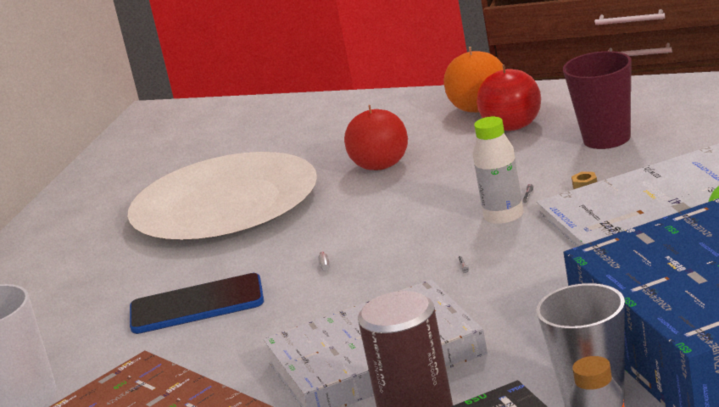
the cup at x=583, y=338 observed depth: 1.42 m.
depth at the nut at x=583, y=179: 1.88 m.
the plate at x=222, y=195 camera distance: 2.03 m.
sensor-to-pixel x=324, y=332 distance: 1.63 m.
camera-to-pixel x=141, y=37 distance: 5.33 m.
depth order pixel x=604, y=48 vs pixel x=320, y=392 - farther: Pixel x=604, y=48.
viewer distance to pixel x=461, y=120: 2.11 m.
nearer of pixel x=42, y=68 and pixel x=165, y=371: Pixel x=165, y=371.
